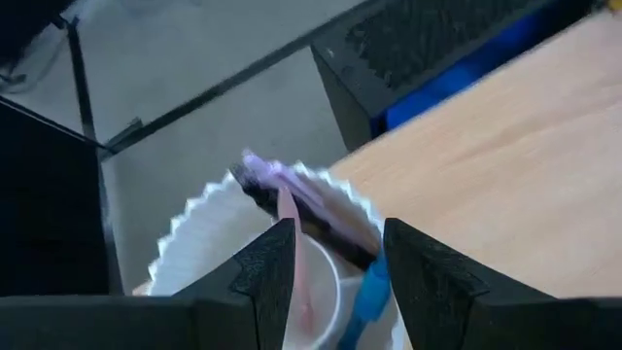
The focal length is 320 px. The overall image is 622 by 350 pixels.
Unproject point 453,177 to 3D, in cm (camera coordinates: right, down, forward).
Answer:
(10.9, 0.0, 24.5)

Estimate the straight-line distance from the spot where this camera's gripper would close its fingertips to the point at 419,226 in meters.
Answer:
0.15

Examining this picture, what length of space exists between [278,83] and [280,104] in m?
0.11

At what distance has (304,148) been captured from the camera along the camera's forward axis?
49.68 inches

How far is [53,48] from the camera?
1.97 m

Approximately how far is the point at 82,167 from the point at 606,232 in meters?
1.72

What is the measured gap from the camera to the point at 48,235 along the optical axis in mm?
1129

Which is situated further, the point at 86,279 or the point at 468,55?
the point at 86,279

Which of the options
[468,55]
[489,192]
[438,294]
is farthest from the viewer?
[468,55]

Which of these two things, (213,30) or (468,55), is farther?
(213,30)

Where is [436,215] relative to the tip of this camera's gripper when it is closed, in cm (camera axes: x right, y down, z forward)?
(8.4, 1.0, 13.0)

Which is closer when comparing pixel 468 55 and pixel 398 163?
pixel 398 163

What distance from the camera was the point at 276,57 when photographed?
1458 mm

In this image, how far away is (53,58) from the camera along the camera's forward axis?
1928 millimetres

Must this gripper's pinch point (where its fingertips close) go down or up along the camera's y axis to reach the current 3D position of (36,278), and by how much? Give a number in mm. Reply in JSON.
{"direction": "down", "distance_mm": 315}

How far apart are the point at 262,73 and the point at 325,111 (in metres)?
0.38

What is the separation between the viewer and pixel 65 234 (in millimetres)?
1192

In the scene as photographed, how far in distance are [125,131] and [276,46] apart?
855mm

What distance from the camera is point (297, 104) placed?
133.7cm

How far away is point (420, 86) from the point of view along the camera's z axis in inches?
23.73

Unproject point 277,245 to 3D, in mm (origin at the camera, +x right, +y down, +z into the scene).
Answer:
(-9, 18, 82)

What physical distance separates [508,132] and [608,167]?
6.8cm

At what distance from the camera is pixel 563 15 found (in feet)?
2.13

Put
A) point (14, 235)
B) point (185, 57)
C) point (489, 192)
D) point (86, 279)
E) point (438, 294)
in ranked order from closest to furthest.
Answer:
point (438, 294) < point (489, 192) < point (14, 235) < point (86, 279) < point (185, 57)

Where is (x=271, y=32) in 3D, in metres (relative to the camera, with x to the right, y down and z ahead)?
(-0.203, -0.704, 1.517)

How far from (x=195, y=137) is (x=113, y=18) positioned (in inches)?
45.02

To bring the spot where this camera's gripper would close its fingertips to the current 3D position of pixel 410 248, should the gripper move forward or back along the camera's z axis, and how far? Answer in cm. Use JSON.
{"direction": "back", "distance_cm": 2.7}
